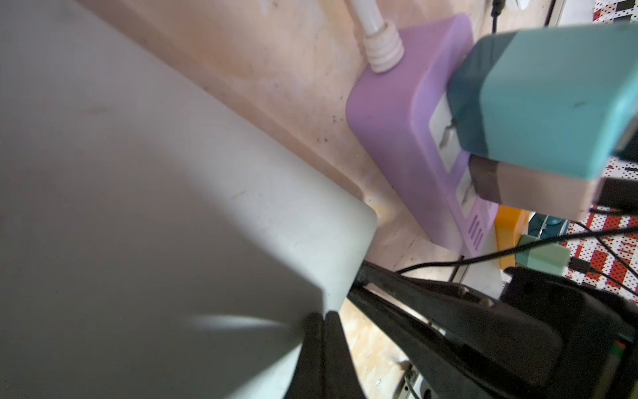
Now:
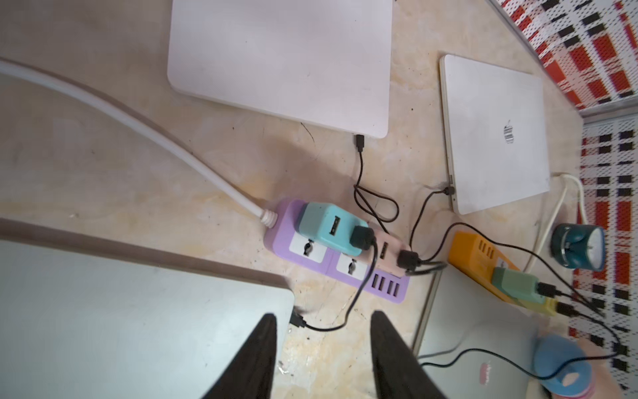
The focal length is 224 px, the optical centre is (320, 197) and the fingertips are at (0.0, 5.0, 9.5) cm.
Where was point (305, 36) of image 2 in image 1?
out of view
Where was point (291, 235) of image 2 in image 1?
[434, 105]
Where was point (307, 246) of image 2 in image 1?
[445, 133]
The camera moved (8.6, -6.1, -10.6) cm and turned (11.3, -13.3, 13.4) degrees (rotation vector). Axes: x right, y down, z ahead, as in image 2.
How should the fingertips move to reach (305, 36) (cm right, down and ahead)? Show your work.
In image 1: out of view, so can't triangulate
Depth ≈ 21.0 cm
Right of the camera ≈ -1.4 cm
Down from the camera ≈ -14.2 cm
From the fingertips = (right, down, depth) − fingertips = (-1.4, -14.2, 21.0) − (0.0, 5.0, 9.5) = (-1.4, -19.2, 11.5) cm
Between the fingers? no
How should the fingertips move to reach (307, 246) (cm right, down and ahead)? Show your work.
In image 1: (445, 133)
Lens distortion: small
Corrected for the turn = (445, 133) rotated by (-11.3, 13.3, -13.4) degrees = (498, 136)
Parallax in x = 498 − 307 = 191 px
Pixels from centre = 498 − 320 = 178 px
Depth = (focal length × move right − pixels from centre × move ahead) / parallax = (224 × 8.6 − 178 × (-10.6)) / 191 = (1926.4 − (-1886.8)) / 191 = 3813.2 / 191 = 20.0 cm
Right of the camera ≈ -1.2 cm
Down from the camera ≈ 4.1 cm
From the fingertips = (right, down, depth) − fingertips = (-1.2, 4.1, 20.0) − (0.0, 5.0, 9.5) = (-1.2, -0.9, 10.5) cm
Between the fingers? no
